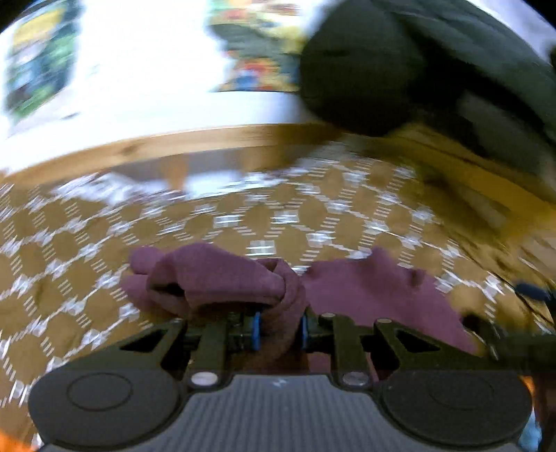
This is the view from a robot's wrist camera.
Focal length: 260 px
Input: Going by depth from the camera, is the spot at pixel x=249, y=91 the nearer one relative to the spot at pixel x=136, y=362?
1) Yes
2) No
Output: 2
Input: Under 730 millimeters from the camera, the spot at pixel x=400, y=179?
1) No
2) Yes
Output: 2
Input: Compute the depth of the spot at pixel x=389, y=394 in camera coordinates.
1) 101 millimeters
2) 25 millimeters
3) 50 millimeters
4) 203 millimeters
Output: 3
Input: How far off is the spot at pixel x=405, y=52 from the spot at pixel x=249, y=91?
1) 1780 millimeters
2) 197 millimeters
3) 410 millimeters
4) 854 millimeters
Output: 3
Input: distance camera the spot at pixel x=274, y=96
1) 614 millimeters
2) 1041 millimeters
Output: 1
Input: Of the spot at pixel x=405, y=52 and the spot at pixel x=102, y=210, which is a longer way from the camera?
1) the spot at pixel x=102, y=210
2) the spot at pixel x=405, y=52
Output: 1
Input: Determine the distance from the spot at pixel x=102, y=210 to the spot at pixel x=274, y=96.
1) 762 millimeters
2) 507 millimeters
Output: 2
